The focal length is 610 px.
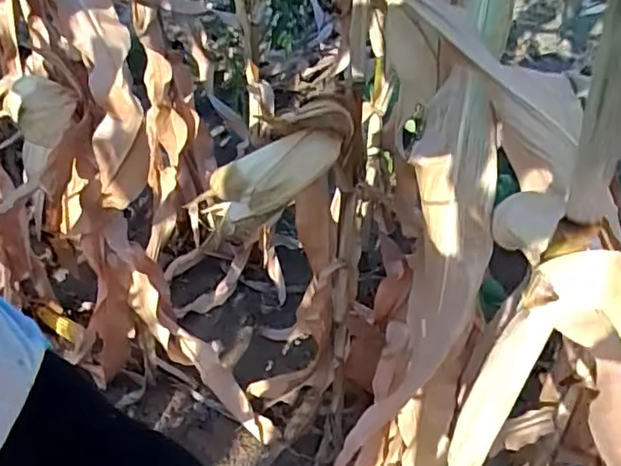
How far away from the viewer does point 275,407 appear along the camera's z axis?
1584 millimetres

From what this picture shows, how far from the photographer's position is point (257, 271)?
6.209 ft

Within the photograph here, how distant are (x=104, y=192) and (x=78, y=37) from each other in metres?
0.254

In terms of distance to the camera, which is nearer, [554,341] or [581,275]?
[581,275]

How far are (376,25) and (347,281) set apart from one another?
1.786 ft

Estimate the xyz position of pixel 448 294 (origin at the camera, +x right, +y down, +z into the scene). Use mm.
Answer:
(193, 86, 867)

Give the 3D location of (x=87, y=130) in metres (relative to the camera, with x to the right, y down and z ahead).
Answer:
(-0.416, -0.191, 1.135)

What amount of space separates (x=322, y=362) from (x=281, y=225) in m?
0.819

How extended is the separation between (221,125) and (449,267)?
5.198 ft

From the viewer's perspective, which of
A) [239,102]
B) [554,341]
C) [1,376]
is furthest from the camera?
[239,102]

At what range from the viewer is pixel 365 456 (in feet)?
3.913

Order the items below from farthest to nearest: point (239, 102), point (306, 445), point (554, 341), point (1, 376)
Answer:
point (239, 102) → point (306, 445) → point (554, 341) → point (1, 376)

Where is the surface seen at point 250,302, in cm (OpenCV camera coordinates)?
(-18.3, 21.1, 185.3)

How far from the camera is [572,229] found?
24.8 cm

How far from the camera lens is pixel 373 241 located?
1964mm

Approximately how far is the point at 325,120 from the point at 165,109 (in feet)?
2.900

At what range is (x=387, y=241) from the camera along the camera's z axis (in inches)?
69.21

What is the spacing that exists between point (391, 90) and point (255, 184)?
0.740 m

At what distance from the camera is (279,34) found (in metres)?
2.210

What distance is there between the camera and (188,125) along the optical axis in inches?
68.13

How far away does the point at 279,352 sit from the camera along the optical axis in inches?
68.00

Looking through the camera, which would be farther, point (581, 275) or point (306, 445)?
point (306, 445)

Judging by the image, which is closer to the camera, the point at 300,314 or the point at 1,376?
the point at 1,376
